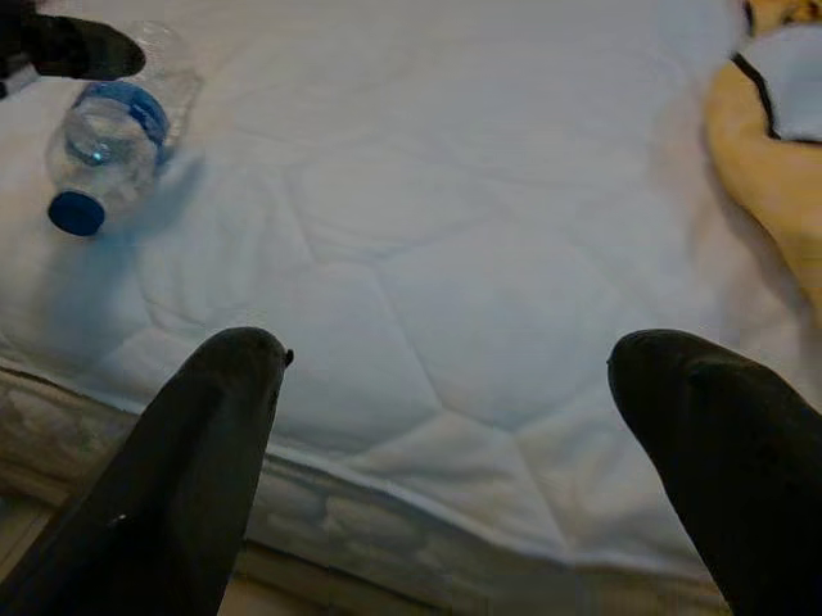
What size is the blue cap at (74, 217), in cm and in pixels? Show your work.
True size ≈ 2.7 cm
Opposite edges: (67, 232), (85, 196)
Size in pixels = √((85 − 67)² + (232 − 196)²) = 40 px
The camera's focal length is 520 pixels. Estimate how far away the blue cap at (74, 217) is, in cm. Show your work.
Depth = focal length × true size / size in pixels = 520 × 2.7 / 40 = 35.1 cm
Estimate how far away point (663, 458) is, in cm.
8.6
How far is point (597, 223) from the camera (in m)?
0.284
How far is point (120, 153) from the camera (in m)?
0.357
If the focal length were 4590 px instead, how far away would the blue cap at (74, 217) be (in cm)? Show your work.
Depth = focal length × true size / size in pixels = 4590 × 2.7 / 40 = 309.8 cm
